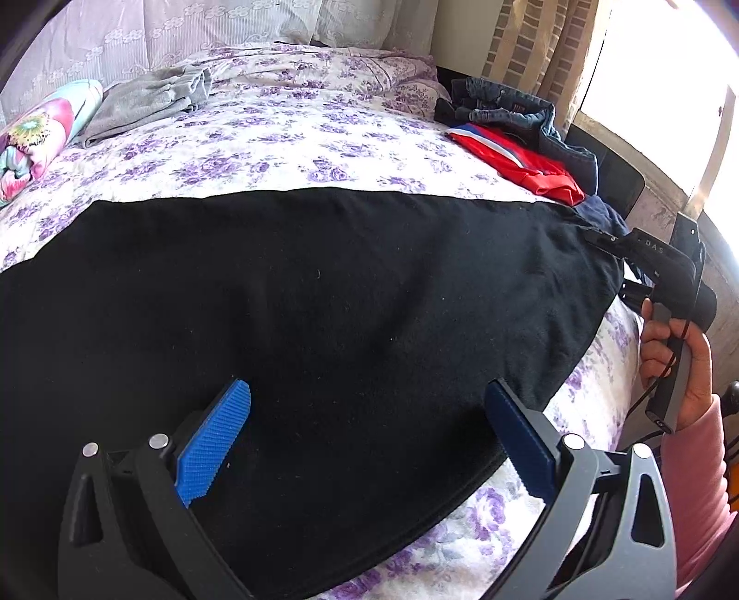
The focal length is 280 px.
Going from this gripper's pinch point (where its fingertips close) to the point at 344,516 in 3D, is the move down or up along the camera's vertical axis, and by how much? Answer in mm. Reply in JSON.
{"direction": "down", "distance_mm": 34}

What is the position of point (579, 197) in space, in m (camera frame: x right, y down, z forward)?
(0.370, -0.186, 0.367)

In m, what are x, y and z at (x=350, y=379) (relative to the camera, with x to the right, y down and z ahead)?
(-0.007, 0.029, 0.107)

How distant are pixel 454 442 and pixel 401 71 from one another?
2.834 ft

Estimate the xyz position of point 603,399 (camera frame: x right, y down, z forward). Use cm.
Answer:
(15.0, 6.1, 12.6)

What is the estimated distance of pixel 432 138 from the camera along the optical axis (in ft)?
1.374

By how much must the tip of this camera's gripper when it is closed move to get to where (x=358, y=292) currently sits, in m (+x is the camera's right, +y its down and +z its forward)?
(-0.004, -0.040, 0.005)

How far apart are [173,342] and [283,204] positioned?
0.340ft

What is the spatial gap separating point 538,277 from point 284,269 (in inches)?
6.85

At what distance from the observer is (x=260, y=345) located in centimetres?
10.6

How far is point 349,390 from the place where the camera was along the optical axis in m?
0.104

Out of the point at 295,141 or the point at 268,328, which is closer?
the point at 268,328

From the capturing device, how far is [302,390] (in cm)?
10.0

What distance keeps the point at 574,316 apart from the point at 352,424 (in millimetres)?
173

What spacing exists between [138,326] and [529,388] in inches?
7.27

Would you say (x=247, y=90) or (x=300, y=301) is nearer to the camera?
(x=300, y=301)

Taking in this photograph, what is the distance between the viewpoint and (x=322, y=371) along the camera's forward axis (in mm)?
107

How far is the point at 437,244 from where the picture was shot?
0.582ft

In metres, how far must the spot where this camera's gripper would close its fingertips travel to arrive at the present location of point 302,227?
0.091

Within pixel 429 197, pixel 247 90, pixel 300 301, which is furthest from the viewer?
pixel 247 90

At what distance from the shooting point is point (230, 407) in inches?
3.23

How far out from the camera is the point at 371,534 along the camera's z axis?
0.069 metres

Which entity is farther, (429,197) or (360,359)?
(429,197)

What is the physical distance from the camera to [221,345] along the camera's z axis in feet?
0.334

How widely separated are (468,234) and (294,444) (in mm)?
178

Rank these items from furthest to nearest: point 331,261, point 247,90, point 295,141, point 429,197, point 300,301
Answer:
point 247,90
point 295,141
point 429,197
point 331,261
point 300,301

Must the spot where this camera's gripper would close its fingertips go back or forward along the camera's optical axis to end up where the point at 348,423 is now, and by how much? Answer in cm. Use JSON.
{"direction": "back", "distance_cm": 3.4}
